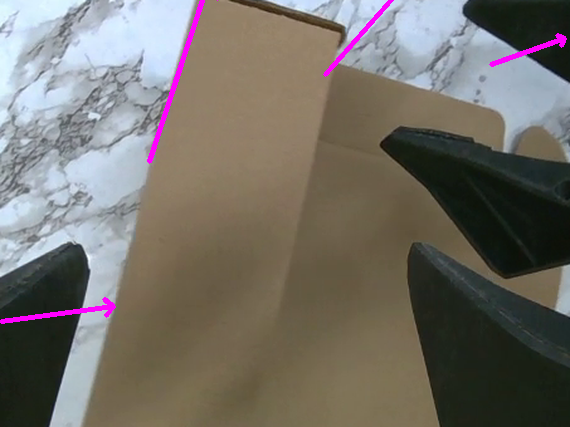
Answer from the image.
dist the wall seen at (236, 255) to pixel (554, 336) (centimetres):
13.6
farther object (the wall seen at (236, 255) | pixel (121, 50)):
pixel (121, 50)
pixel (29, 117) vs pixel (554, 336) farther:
pixel (29, 117)
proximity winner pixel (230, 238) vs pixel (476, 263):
pixel (230, 238)
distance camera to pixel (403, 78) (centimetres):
41.7
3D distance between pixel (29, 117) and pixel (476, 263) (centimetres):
34.1
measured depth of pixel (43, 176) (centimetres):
36.6
